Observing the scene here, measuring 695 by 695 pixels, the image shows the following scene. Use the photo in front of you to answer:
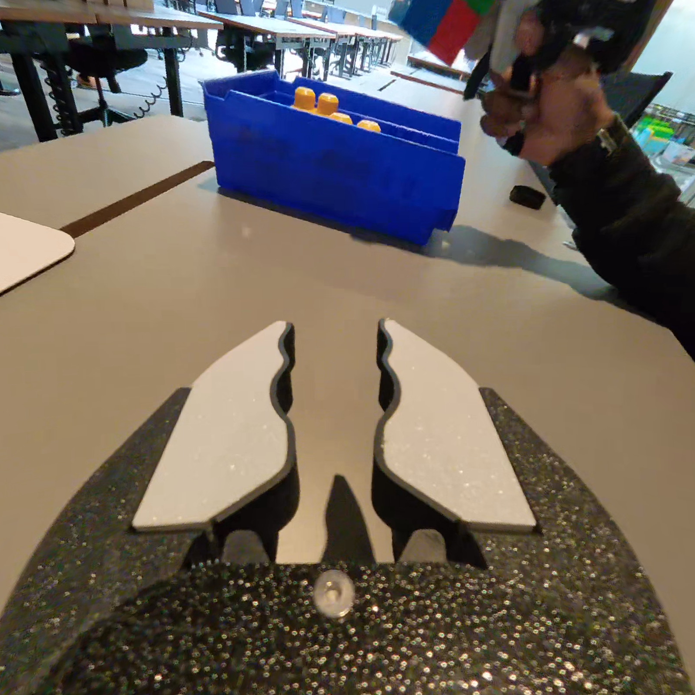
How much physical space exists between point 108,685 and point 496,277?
0.434 meters

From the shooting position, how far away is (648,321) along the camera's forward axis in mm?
408

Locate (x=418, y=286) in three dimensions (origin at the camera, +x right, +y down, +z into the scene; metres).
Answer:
(0.071, -0.061, 0.357)

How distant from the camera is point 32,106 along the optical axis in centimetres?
173.9

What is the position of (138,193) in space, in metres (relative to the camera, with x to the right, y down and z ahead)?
(-0.225, -0.165, 0.375)

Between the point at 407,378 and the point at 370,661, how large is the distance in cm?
6.5

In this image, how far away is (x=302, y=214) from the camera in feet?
1.384

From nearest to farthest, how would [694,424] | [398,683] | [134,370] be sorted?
[398,683]
[134,370]
[694,424]

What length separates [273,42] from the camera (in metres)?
3.727

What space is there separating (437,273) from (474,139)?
2.911ft

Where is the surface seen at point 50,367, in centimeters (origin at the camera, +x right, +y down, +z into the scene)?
(-17.4, 1.2, 20.0)

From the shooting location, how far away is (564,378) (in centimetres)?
29.7

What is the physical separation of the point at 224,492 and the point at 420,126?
581mm

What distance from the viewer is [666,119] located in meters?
3.163

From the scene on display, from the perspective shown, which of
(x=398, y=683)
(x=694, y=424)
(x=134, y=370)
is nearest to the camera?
(x=398, y=683)

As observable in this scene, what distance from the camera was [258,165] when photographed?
399 millimetres

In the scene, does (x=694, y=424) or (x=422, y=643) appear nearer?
(x=422, y=643)

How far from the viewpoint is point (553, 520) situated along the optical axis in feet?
0.211

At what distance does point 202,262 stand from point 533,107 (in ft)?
1.164

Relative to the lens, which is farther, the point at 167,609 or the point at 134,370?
the point at 134,370

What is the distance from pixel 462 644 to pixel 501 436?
0.150 feet

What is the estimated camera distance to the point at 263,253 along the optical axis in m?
0.341
